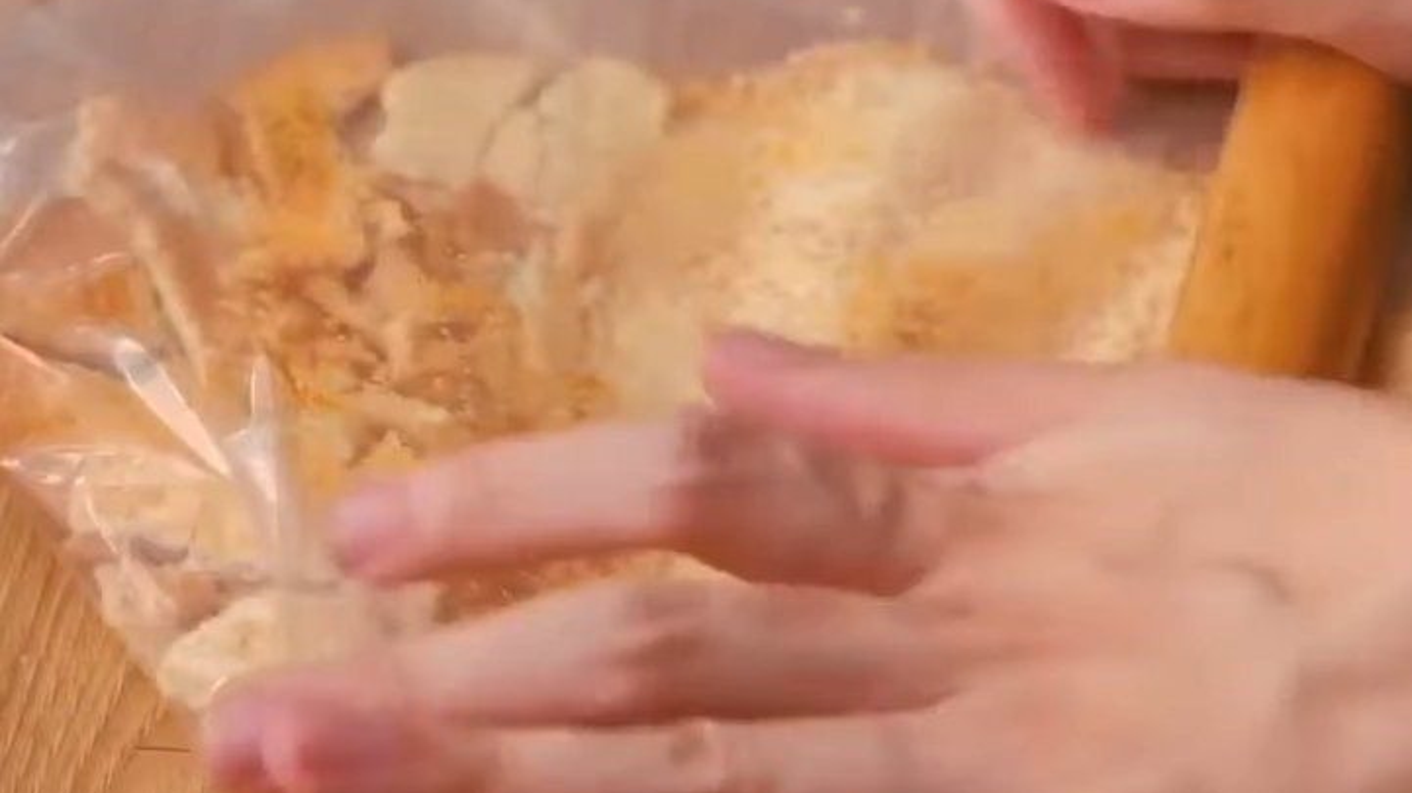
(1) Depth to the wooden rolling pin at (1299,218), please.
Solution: Somewhere near 44.9 centimeters.
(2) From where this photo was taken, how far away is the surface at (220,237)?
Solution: Looks like 46.2 centimeters.
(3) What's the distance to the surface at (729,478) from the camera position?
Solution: The depth is 39.9 centimeters.
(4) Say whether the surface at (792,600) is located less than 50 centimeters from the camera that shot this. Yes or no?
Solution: yes
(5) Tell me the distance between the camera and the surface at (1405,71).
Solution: 46.3 centimeters.
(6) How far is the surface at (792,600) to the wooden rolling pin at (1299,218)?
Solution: I get 8.8 centimeters.
